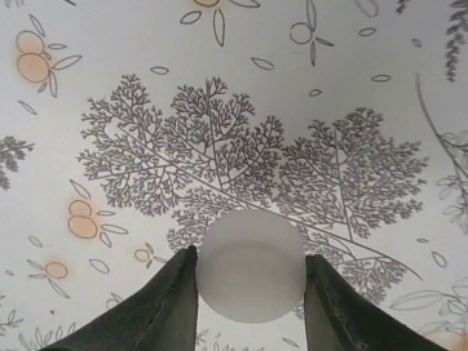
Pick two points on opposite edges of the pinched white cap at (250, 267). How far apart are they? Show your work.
Physical size ≈ 3.1 cm
Opposite edges: (250, 210), (250, 323)
Size in pixels = 323 - 210 = 113 px
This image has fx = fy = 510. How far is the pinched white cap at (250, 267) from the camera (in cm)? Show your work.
Distance from the camera = focal length * physical size / size in pixels = 510 * 3.1 / 113 = 14.0 cm
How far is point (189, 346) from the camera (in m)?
0.12
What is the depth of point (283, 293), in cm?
13.7
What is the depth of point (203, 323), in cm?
21.0
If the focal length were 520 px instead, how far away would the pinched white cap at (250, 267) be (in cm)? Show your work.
Distance from the camera = focal length * physical size / size in pixels = 520 * 3.1 / 113 = 14.3 cm
